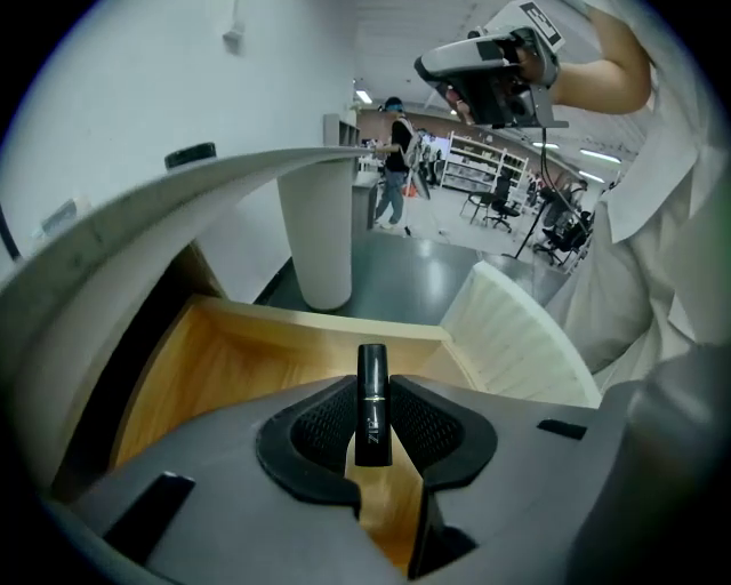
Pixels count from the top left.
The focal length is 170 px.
Find a white table pedestal and give the pixel. It may not be in the frame, in which case answer 'not visible'.
(320, 229)
